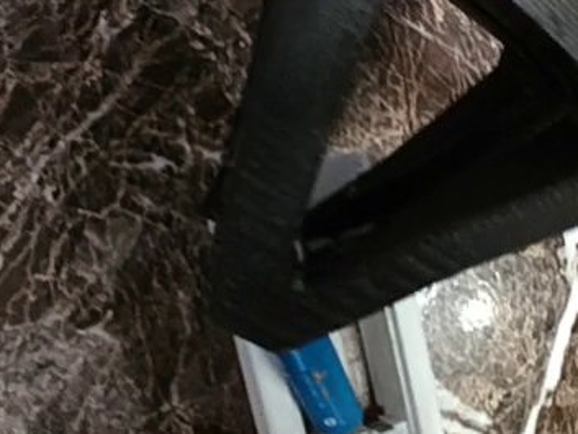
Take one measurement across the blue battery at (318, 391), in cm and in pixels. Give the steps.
Physical size ~ 1.0 cm
Opposite edges: (298, 401), (349, 378)
Apparent size = sqrt((349 - 298)**2 + (401 - 378)**2) = 56 px
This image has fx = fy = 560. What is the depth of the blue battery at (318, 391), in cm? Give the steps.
Depth = focal length * physical size / apparent size = 560 * 1.0 / 56 = 10.0 cm
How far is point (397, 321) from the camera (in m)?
0.109
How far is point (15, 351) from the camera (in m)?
0.105
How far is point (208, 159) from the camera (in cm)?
12.3
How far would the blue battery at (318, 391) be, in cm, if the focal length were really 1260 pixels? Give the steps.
Depth = focal length * physical size / apparent size = 1260 * 1.0 / 56 = 22.5 cm
